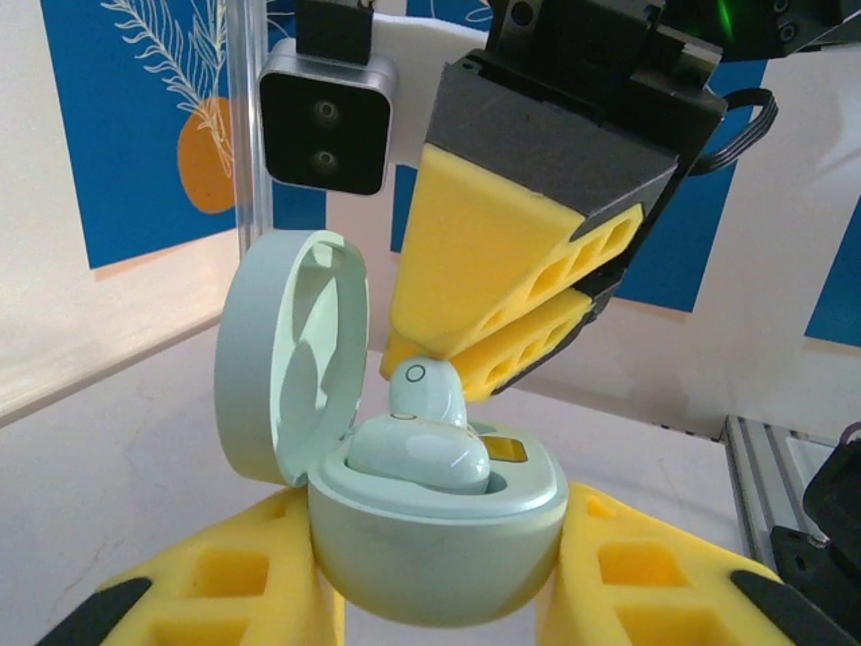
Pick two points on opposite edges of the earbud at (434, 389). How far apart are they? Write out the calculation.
Real size: about 1.4 cm
Edge pixels: (390, 381), (464, 396)
Size in the image = sqrt((464 - 390)^2 + (396 - 381)^2) = 76 px
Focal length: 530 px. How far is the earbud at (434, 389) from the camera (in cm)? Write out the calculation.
Depth = focal length * real size / size in the image = 530 * 1.4 / 76 = 9.8 cm
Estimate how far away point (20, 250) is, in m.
0.54
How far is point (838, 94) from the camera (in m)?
0.53
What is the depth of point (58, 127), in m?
0.54
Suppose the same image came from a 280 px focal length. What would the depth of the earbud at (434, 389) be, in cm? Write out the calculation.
Depth = focal length * real size / size in the image = 280 * 1.4 / 76 = 5.2 cm
